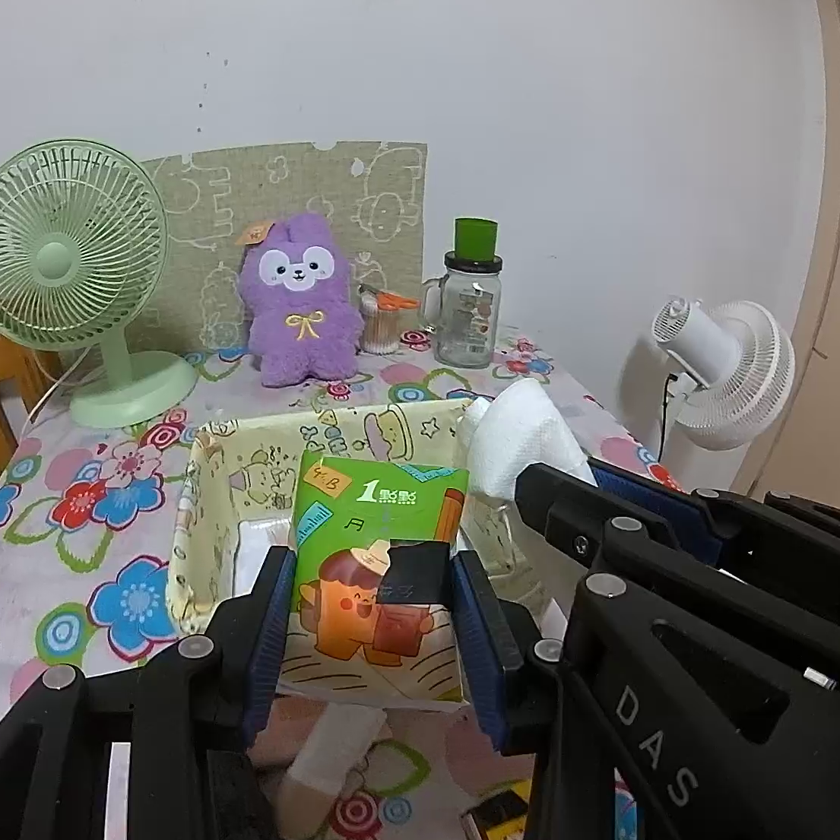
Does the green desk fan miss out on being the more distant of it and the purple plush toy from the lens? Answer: Yes.
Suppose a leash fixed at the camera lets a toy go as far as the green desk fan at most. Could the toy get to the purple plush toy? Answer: No.
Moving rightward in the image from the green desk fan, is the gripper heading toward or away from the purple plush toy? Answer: Toward.
